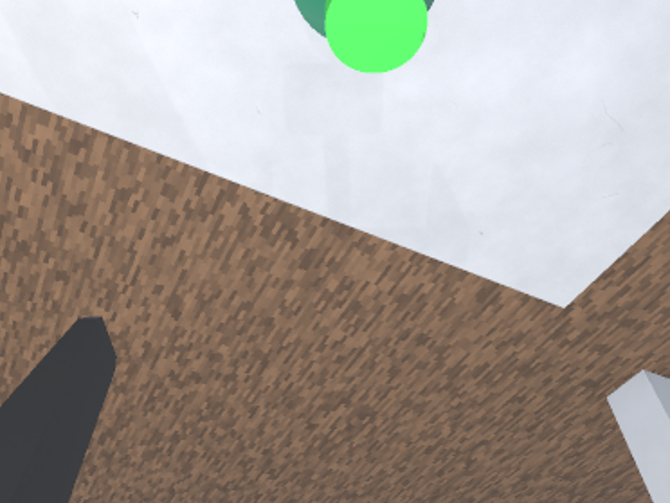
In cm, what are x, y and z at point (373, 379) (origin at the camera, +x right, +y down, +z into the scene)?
(11.1, 36.2, 170.9)

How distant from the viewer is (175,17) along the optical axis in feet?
1.07

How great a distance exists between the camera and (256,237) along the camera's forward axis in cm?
134.5

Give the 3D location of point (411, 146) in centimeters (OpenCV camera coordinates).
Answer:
(5.1, -7.0, 38.9)

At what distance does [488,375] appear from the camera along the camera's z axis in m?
1.71

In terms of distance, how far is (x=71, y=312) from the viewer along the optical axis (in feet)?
4.92

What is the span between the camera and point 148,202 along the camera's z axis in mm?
1273

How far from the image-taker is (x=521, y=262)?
461 mm

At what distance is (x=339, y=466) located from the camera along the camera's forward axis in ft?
6.63

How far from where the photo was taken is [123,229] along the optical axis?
1322mm

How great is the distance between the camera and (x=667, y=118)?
1.242 ft

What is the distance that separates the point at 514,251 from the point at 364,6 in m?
0.33

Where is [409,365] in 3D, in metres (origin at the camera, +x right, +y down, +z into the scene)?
(0.209, 0.314, 1.668)
